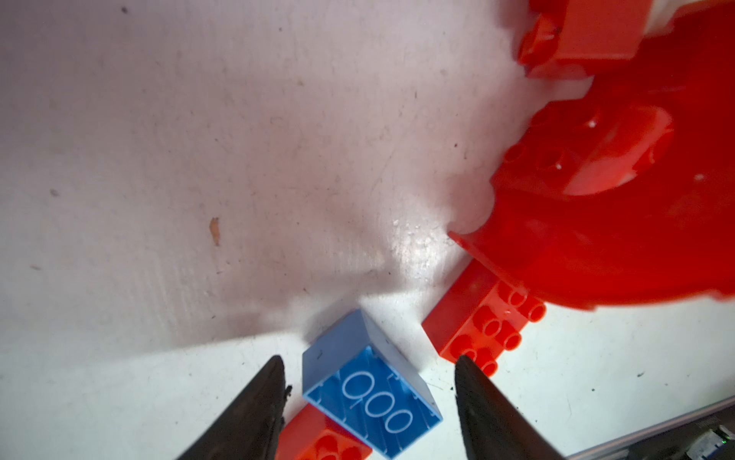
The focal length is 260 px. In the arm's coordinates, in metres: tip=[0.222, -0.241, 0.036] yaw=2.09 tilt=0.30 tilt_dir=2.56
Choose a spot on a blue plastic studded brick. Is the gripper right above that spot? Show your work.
Blue plastic studded brick: pixel (369, 393)
Going straight down, the gripper lands at: (368, 371)
Offset right in the image ≈ 0.000 m
Offset up in the image ≈ -0.009 m
Image right, in the arm's axes = (cos(yaw), sin(yaw)) = (cos(2.09), sin(2.09)) = (-0.496, 0.868)
Image up, in the arm's axes = (-sin(yaw), cos(yaw)) = (-0.868, -0.496)
Move = offset right * image right + offset up * image up = 0.000 * (-0.496, 0.868) + (-0.009) * (-0.868, -0.496) = (0.008, 0.004) m
Goal = tip + move = (0.222, -0.241) + (0.008, 0.004) = (0.230, -0.237) m
Distance to move = sqrt(0.008^2 + 0.004^2) = 0.009 m
Lined up (within 0.02 m)? 0.009 < 0.02, so yes
